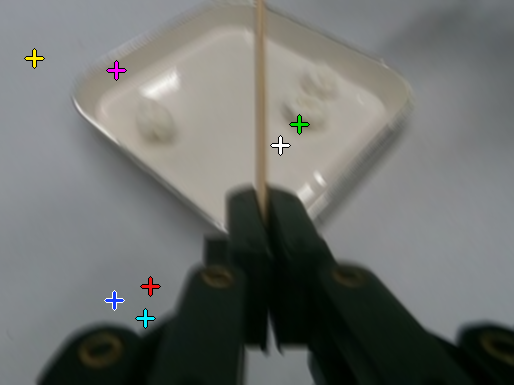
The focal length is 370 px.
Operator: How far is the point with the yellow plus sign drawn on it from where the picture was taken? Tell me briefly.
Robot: 23.1 centimetres or so.
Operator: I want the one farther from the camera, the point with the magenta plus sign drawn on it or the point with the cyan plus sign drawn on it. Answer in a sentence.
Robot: the point with the magenta plus sign drawn on it
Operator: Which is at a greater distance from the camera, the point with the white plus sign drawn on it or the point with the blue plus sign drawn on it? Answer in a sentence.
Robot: The point with the white plus sign drawn on it is further.
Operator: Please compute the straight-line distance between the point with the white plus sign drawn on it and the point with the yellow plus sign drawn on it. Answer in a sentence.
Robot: I get 17.5 centimetres.
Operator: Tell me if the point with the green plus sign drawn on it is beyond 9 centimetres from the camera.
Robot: yes
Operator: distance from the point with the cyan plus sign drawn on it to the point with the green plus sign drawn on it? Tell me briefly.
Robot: Just about 13.3 centimetres.
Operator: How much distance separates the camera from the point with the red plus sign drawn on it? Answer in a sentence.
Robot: The point with the red plus sign drawn on it sits about 15.1 centimetres away.
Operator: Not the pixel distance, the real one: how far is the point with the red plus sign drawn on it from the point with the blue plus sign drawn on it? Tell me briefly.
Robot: About 1.6 centimetres apart.
